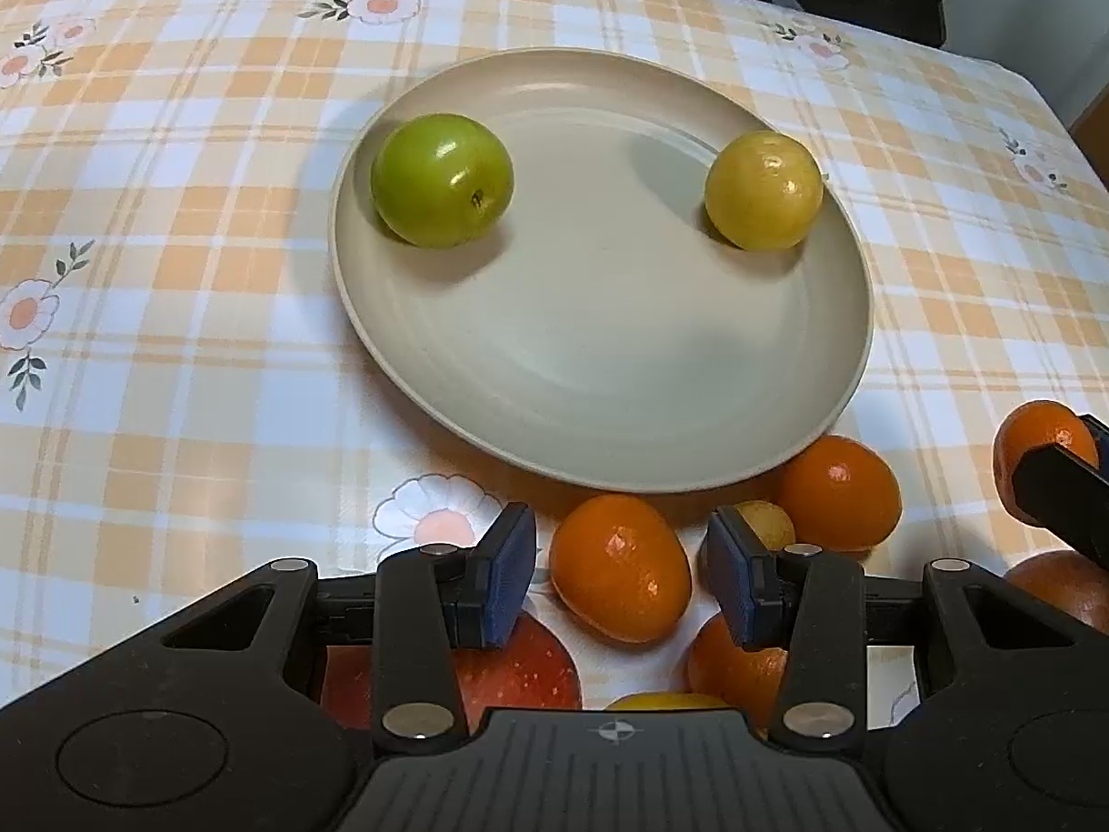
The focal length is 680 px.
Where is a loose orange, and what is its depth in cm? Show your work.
Location: (620, 566)
Edges: (570, 613), (675, 532)
Size in the image = √((675 - 570)² + (613 - 532)²) = 133 px
Actual size ≈ 3.3 cm
Depth = focal length × actual size / size in the image = 680 × 3.3 / 133 = 16.9 cm
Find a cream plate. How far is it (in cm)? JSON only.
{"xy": [541, 397], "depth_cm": 21.5}
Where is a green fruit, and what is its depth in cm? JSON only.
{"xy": [442, 177], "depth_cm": 20.3}
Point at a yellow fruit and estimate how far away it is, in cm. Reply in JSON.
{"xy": [764, 190], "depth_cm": 24.3}
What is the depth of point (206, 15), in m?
0.274
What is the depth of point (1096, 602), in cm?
13.9
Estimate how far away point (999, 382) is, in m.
0.279
